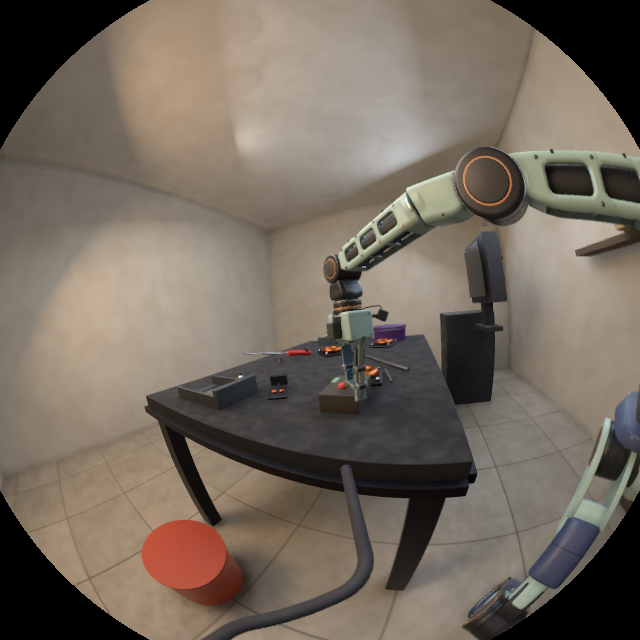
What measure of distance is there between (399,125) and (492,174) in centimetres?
205.8

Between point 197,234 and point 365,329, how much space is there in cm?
277.9

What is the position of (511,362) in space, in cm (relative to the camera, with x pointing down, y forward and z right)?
(54.6, 200.9, 246.0)

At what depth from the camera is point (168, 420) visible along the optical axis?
52.4 cm

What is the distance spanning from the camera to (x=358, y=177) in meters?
2.279

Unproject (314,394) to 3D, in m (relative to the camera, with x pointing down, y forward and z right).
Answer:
(0.228, 0.642, -0.017)

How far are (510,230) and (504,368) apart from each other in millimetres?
1743

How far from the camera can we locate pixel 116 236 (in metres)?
1.358

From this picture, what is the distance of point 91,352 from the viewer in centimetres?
113.6

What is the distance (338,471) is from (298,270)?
3506 millimetres

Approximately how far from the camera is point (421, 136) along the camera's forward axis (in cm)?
143.1

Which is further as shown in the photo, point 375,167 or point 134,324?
point 375,167

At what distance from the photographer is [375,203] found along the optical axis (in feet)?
9.896

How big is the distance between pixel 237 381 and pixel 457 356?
1784 millimetres

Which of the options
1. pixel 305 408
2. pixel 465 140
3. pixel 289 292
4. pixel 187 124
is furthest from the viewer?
pixel 289 292

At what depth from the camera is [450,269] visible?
267.7cm

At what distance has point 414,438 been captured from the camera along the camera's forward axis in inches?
13.24

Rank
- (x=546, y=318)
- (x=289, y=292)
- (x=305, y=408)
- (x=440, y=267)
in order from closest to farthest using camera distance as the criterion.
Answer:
(x=305, y=408), (x=546, y=318), (x=440, y=267), (x=289, y=292)

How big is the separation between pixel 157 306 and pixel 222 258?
122.2 cm

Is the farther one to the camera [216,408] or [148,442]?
[148,442]

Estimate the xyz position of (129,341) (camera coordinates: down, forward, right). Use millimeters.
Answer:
(206, 1527, -1826)

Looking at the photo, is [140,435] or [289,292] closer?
[140,435]

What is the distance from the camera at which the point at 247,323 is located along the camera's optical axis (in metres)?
3.211
